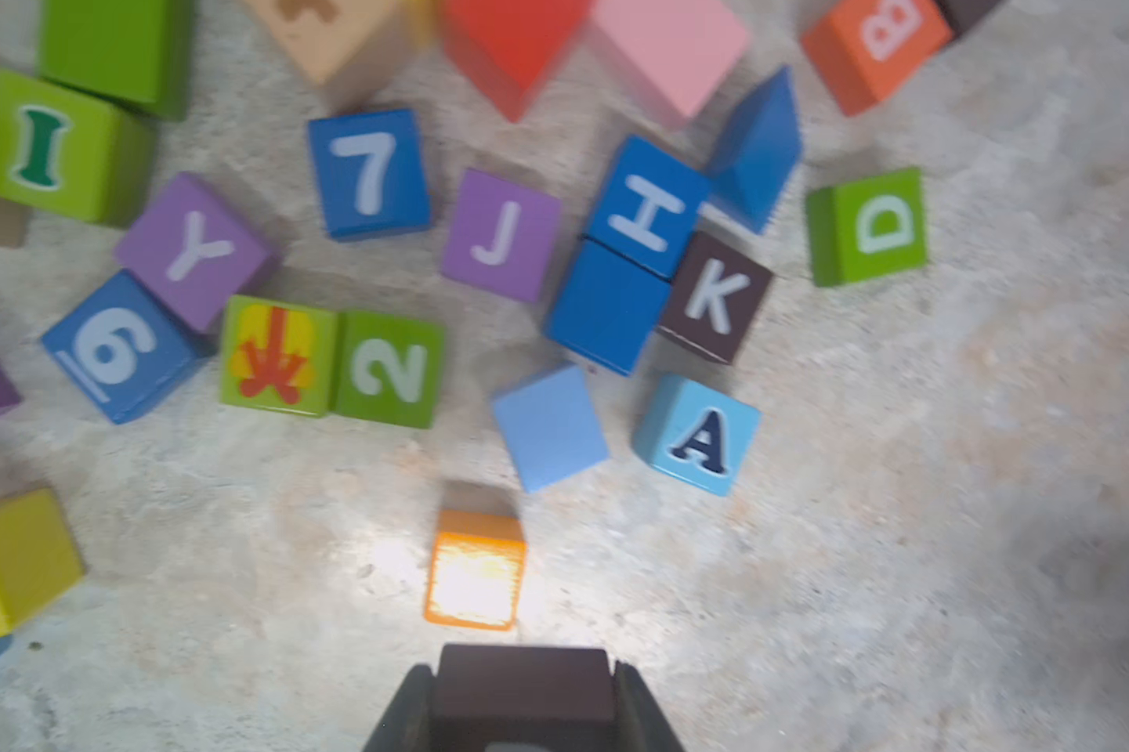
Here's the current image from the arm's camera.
> the cube located at x=124, y=349 how wide
Report lengths in millimetres. Tell me briefly.
Approximately 30 mm.
> what is distance of the cube located at x=124, y=349 to the camera
Report lengths in millimetres. Tell me briefly.
Looks like 141 mm.
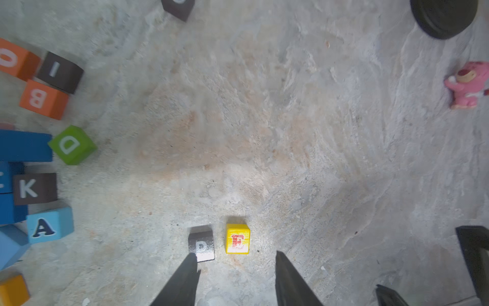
> the yellow block located at x=236, y=231 how wide
Report lengths in millimetres. Tell me briefly.
Approximately 28 mm.
> what is distance of the yellow block located at x=236, y=231 to the camera
Report lengths in millimetres. Tell me briefly.
Looks like 207 mm.
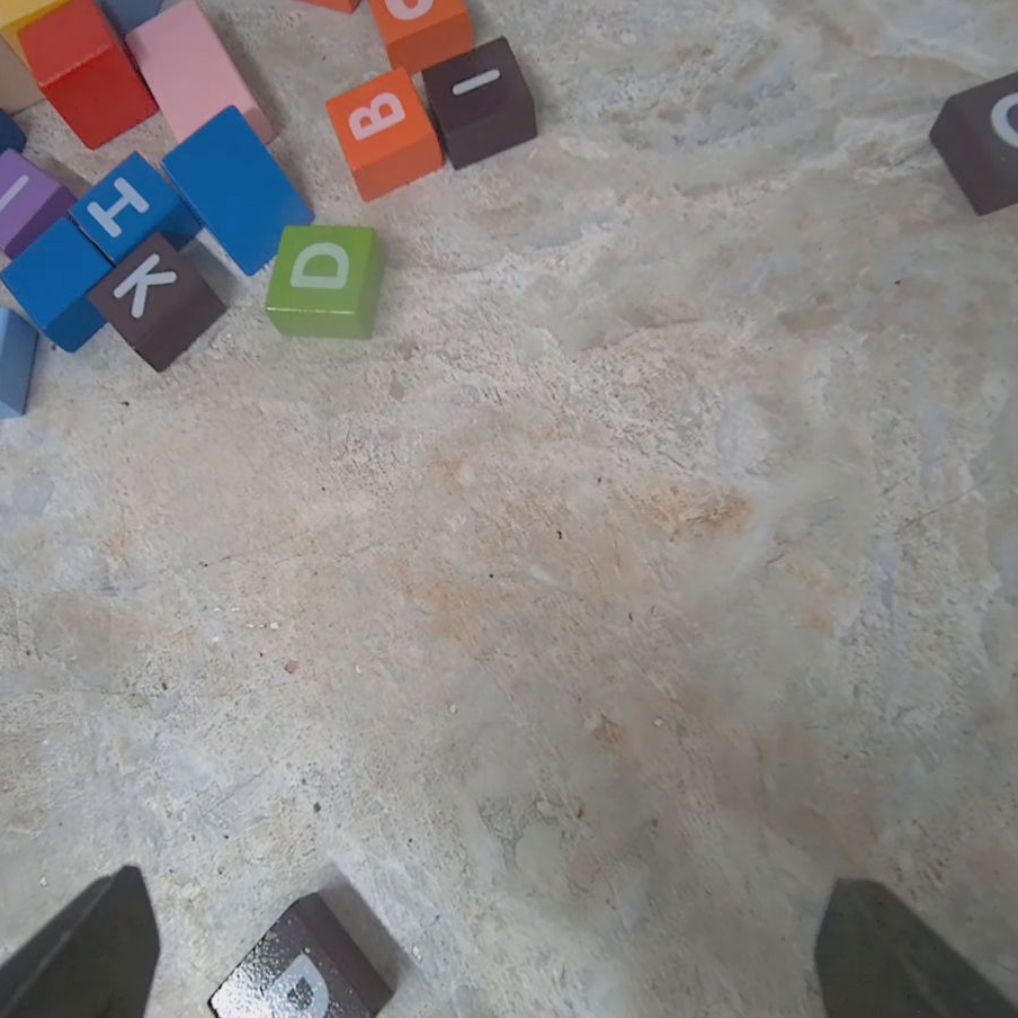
> the green block located at x=330, y=264 how wide
Report lengths in millimetres. Tell me briefly.
Approximately 35 mm.
> what is distance of the green block located at x=330, y=264 to the camera
Report lengths in millimetres. Tell me briefly.
Looks like 237 mm.
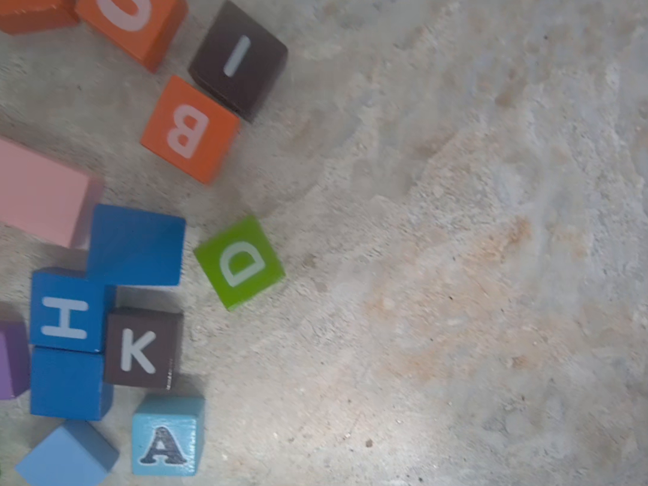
> what is distance of the cube located at x=64, y=468 to the camera
Report lengths in millimetres. Tell me briefly.
Looks like 178 mm.
